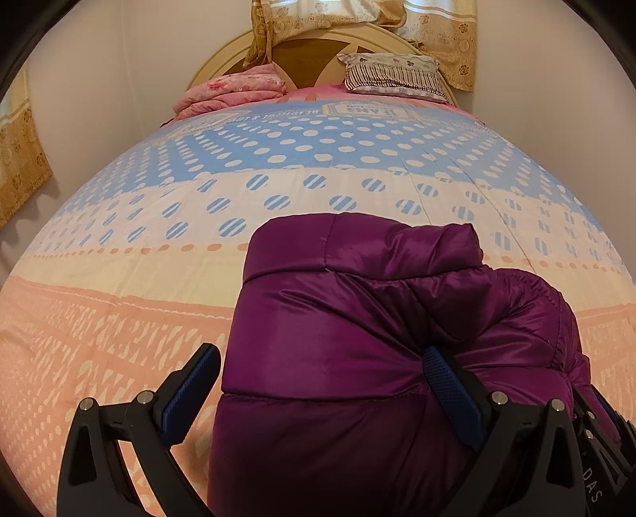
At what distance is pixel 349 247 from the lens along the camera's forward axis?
0.308ft

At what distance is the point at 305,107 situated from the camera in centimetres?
67.5

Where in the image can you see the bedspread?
(99,338)

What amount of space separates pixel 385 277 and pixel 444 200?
0.227 metres

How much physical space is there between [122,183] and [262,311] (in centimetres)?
56.6

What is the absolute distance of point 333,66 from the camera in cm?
106.9

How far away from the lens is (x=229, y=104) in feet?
2.889

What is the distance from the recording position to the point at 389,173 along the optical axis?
0.303 metres

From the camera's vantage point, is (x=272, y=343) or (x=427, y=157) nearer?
(x=272, y=343)

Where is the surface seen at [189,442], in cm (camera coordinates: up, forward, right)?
(-9.8, 10.1, -7.6)

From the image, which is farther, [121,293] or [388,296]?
[121,293]

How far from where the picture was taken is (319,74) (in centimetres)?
111.9

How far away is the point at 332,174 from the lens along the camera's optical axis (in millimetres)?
298

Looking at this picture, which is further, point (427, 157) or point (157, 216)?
point (427, 157)

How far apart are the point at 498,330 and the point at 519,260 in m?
0.159

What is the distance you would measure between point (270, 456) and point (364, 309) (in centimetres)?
6.5

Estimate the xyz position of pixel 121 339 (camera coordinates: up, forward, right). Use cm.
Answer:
(-5.4, 14.6, -16.3)

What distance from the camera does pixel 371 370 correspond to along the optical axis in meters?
0.084
